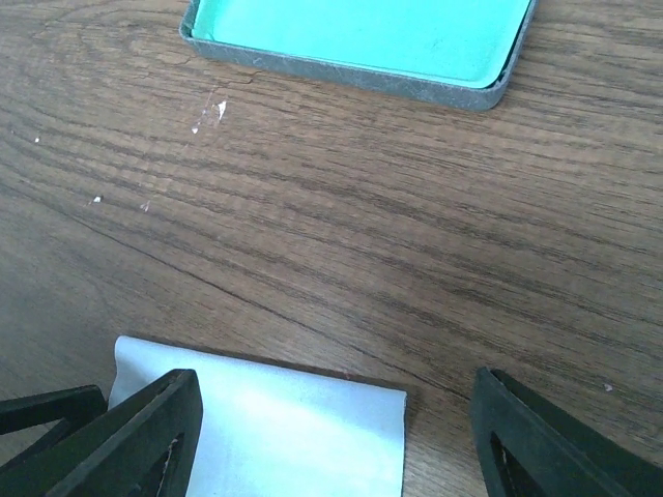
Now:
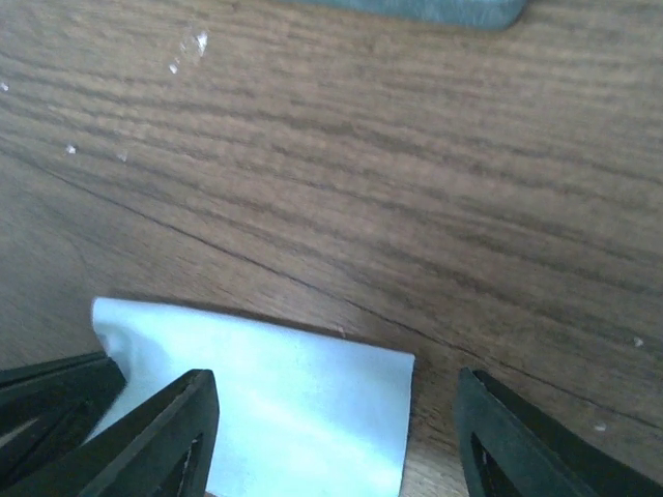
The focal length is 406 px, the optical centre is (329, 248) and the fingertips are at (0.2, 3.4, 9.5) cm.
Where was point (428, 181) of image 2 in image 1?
[423, 240]
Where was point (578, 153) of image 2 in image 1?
[553, 220]
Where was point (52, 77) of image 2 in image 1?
[81, 132]
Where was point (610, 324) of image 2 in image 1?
[584, 371]
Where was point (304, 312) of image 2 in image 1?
[311, 355]
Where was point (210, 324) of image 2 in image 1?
[224, 366]
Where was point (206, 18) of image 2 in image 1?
[226, 86]
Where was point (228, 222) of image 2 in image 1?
[243, 271]
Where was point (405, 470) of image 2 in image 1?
out of view
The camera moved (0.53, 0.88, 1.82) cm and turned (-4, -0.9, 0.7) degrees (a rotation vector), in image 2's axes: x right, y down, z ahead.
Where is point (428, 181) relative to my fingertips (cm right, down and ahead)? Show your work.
Match in image 1: (423, 240)
Lens distortion: small
With the camera's turn undone = (423, 240) rotated by (4, 0.9, -0.7) degrees = (430, 210)
Disparity in y = 210 - 181 = 29 px
Pixels from centre = 210 - 248 = -38 px
Depth = (focal length · move down - pixels from centre · move ahead) / disparity = (406 · 0.88 - (-38) · 1.82) / 29 = (357.28 - (-69.16)) / 29 = 426.44 / 29 = 14.7 cm
Right of the camera = (x - centre x) · depth / focal length = (428 - 329) · 14.7 / 406 = 3.6 cm
Down from the camera = (y - centre y) · depth / focal length = (181 - 248) · 14.7 / 406 = -2.4 cm
Offset = (right, down, depth) - fingertips = (3.6, -2.4, 14.7) - (0.2, 3.4, 9.5) = (3.4, -5.8, 5.2) cm
Would the fingertips close on that exact spot? no
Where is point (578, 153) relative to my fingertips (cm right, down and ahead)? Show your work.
Match in image 1: (553, 220)
Lens distortion: small
With the camera's turn undone = (553, 220) rotated by (4, 0.9, -0.7) degrees = (563, 188)
Disparity in y = 188 - 153 = 35 px
Pixels from centre = 188 - 248 = -60 px
Depth = (focal length · move down - pixels from centre · move ahead) / disparity = (406 · 0.88 - (-60) · 1.82) / 35 = (357.28 - (-109.2)) / 35 = 466.48 / 35 = 13.3 cm
Right of the camera = (x - centre x) · depth / focal length = (578 - 329) · 13.3 / 406 = 8.2 cm
Down from the camera = (y - centre y) · depth / focal length = (153 - 248) · 13.3 / 406 = -3.1 cm
Offset = (right, down, depth) - fingertips = (8.2, -3.1, 13.3) - (0.2, 3.4, 9.5) = (8.0, -6.5, 3.8) cm
Would the fingertips close on that exact spot? no
